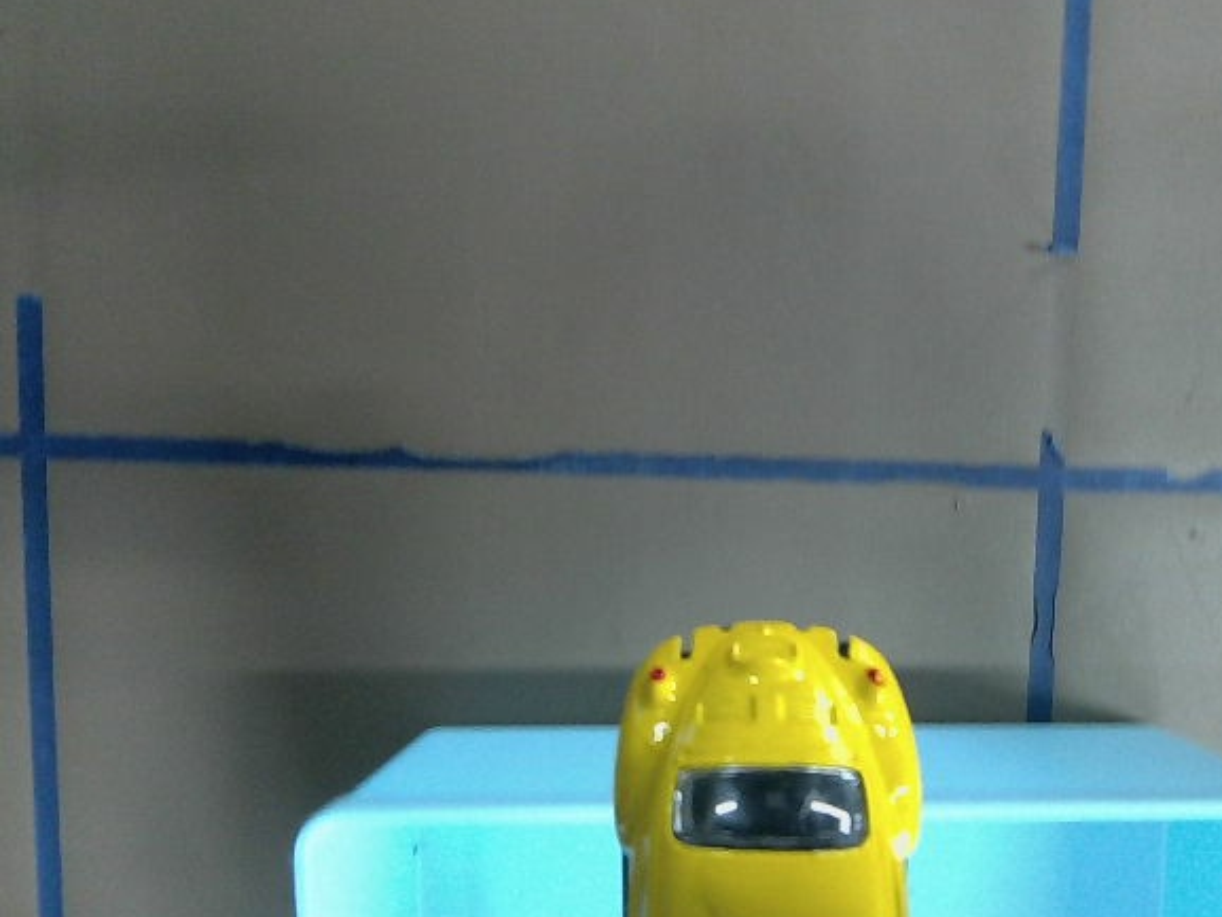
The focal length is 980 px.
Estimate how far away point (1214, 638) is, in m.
0.390
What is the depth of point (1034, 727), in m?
0.390
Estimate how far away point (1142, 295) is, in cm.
37.7
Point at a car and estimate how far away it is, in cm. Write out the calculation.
Position in the image: (797, 848)
Opposite edges: (615, 814), (920, 814)
Size in pixels = 920 − 615 = 305 px
Actual size ≈ 4.4 cm
Distance from the camera = focal length × actual size / size in pixels = 980 × 4.4 / 305 = 14.1 cm
